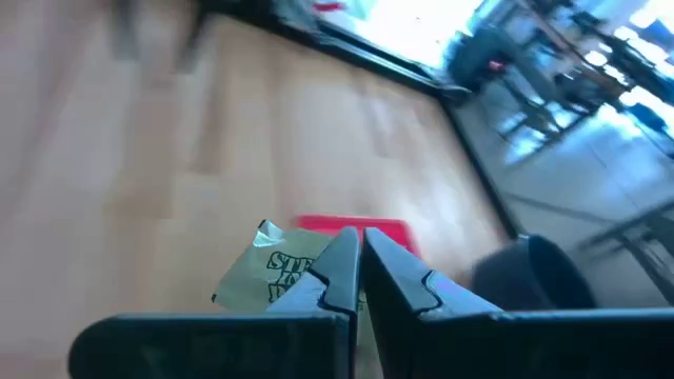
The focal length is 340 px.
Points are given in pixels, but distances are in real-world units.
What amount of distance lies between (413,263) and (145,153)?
0.266 metres

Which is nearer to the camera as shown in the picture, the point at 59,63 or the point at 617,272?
the point at 59,63

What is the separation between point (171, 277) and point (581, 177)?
4.084 m

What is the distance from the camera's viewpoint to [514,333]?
0.036 meters

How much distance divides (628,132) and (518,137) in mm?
886

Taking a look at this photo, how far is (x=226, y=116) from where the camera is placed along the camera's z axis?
13.72 inches

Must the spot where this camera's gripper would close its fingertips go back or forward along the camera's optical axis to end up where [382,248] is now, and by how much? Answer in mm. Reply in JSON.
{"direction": "back", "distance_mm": 21}

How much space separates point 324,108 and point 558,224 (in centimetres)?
283.3

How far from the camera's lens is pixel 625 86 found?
9.470 feet

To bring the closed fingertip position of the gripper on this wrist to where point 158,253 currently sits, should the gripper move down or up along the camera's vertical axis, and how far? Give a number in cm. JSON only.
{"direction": "down", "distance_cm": 2.7}

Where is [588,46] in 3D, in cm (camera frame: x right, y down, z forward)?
(220.6, -122.4, 295.1)

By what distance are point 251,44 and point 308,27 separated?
0.335ft

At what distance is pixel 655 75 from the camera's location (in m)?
2.764

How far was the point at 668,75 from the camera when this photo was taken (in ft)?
8.972

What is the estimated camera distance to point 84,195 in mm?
234

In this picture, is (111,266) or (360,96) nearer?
(111,266)

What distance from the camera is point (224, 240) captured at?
0.882 feet

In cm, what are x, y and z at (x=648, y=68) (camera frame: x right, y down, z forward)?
(255.7, -96.5, 276.9)

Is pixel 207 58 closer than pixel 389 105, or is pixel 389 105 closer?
pixel 207 58

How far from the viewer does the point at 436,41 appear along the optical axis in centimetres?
375.3

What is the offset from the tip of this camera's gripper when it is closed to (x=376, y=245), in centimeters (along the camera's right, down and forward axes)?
(0.0, -0.3, -1.8)

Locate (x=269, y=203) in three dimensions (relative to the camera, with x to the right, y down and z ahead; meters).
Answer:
(-0.060, 0.015, 0.311)

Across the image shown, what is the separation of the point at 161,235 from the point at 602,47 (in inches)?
149.05

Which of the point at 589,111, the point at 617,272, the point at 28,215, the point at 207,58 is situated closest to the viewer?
the point at 28,215

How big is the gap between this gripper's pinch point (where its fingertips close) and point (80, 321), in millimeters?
187

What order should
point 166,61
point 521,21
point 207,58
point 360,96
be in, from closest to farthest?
point 166,61 < point 207,58 < point 360,96 < point 521,21

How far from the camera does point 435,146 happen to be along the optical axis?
54.3 centimetres
